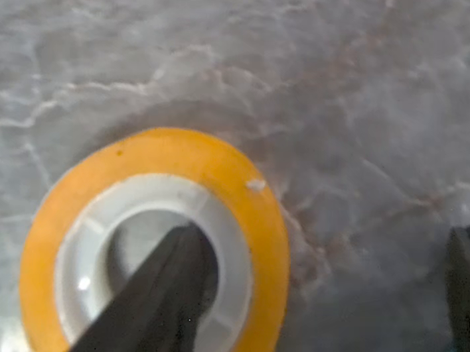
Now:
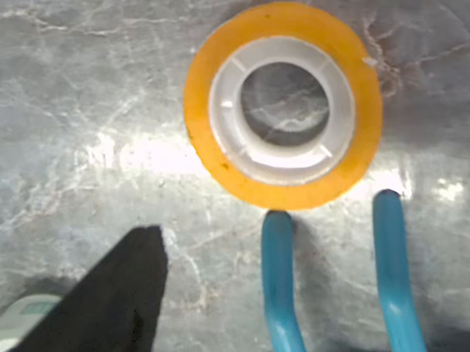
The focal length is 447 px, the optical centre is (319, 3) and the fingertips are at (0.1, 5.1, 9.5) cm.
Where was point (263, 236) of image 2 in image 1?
out of view
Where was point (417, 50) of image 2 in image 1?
[344, 220]
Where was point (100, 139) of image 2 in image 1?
out of view
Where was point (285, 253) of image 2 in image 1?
out of view
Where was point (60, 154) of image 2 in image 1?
out of view
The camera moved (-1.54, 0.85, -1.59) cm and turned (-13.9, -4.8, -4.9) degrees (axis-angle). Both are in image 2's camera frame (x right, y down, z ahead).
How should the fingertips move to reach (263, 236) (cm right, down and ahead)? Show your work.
Same point in image 1: out of view, so can't triangulate
Depth by eye ≈ 13.1 cm
Right of the camera ≈ -1.7 cm
Down from the camera ≈ 6.4 cm
From the fingertips = (right, down, depth) - fingertips = (-1.7, 6.4, 13.1) - (0.1, 5.1, 9.5) = (-1.8, 1.3, 3.6) cm
Is that point where the fingertips would close? no
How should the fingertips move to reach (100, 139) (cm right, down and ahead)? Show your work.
Same point in image 1: out of view, so can't triangulate
Depth by eye ≈ 13.4 cm
Right of the camera ≈ -6.6 cm
Down from the camera ≈ 3.8 cm
From the fingertips = (right, down, depth) - fingertips = (-6.6, 3.8, 13.4) - (0.1, 5.1, 9.5) = (-6.7, -1.3, 3.9) cm
Is that point where the fingertips would close? no
